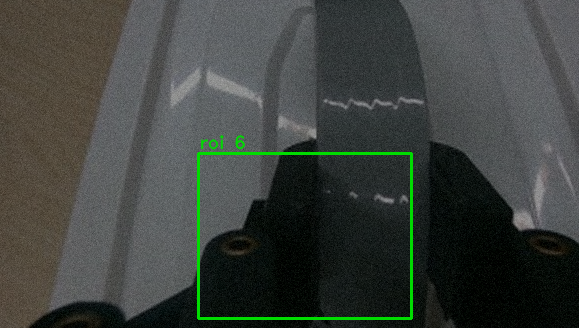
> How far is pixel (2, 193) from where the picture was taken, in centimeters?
37.6cm.
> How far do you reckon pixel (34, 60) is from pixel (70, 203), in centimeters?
16.3cm.
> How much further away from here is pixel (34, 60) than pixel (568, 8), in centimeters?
29.4cm.
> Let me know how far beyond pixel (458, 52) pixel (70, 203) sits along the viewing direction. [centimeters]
21.2cm.
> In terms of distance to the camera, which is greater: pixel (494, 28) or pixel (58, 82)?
Pixel (58, 82).
